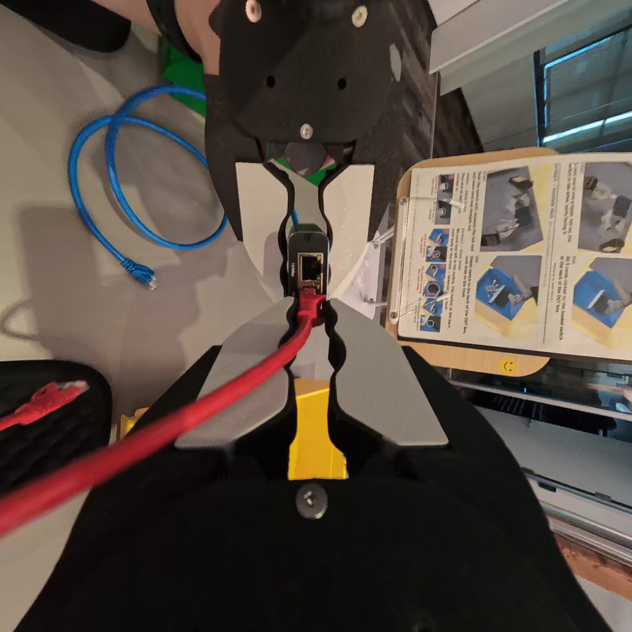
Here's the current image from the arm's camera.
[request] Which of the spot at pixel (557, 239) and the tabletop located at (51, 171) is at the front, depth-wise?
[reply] tabletop located at (51, 171)
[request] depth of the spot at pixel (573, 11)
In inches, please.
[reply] 86.0
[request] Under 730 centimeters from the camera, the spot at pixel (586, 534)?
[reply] yes
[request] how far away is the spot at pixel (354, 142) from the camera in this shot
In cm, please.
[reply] 13.3
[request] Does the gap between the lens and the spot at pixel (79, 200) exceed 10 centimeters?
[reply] yes
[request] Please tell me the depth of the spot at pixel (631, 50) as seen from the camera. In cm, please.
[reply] 280.7
